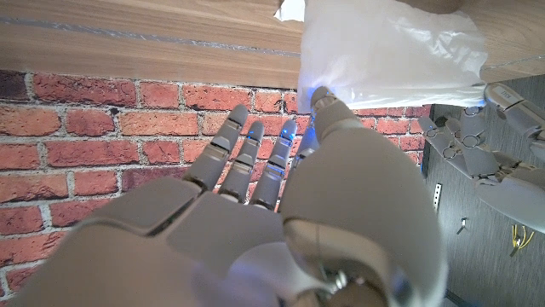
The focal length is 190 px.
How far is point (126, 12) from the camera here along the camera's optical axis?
0.205m

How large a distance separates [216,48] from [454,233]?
7.334 feet

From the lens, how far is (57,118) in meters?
0.431

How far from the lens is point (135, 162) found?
19.52 inches

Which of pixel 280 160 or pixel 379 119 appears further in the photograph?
pixel 379 119

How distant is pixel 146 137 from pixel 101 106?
0.112 meters

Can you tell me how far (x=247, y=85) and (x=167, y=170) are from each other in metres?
0.317

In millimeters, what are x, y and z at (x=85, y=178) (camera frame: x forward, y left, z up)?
(464, 467, -41)

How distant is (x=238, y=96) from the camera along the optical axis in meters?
0.560

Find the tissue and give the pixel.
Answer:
(387, 55)

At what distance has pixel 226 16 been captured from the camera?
0.215 metres

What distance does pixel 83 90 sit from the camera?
1.442ft

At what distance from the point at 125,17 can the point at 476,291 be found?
2.485 metres

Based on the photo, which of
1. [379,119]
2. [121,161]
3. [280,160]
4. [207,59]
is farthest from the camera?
[379,119]

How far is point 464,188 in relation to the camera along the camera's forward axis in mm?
1564

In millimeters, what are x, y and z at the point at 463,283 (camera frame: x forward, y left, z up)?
(1589, -1577, -956)

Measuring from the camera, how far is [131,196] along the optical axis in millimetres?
62

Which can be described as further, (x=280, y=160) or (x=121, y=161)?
(x=121, y=161)
